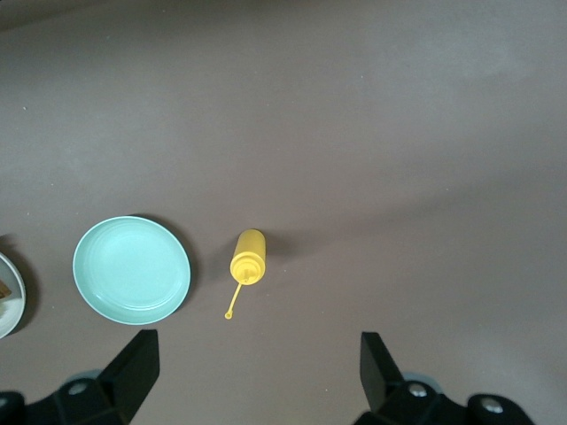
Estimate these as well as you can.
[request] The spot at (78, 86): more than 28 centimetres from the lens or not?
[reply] Yes
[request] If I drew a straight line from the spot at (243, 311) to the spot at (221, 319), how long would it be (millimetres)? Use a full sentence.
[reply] The distance separating the spot at (243, 311) and the spot at (221, 319) is roughly 43 millimetres.
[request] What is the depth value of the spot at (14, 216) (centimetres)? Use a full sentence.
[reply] Along the camera's viewing axis, the spot at (14, 216) is 58.4 centimetres out.
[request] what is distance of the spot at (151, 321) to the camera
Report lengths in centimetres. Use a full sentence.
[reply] The spot at (151, 321) is at a depth of 60.5 centimetres.
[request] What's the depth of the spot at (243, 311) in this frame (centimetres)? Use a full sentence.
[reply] The z-distance from the camera to the spot at (243, 311) is 63.6 centimetres.
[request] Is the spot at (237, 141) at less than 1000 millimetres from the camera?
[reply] Yes
